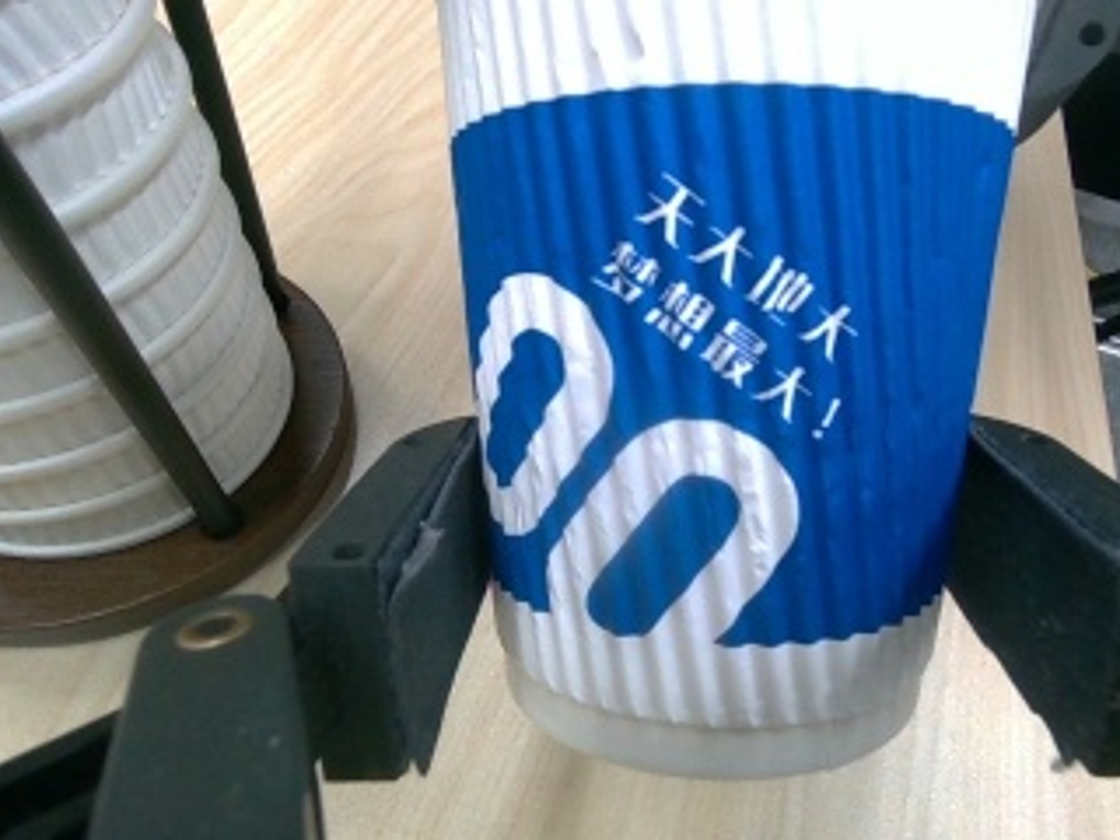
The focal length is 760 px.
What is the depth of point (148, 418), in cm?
12.4
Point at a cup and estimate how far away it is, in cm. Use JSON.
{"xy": [733, 159], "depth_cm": 5.6}
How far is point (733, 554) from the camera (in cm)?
6.5
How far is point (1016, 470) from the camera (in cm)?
7.4
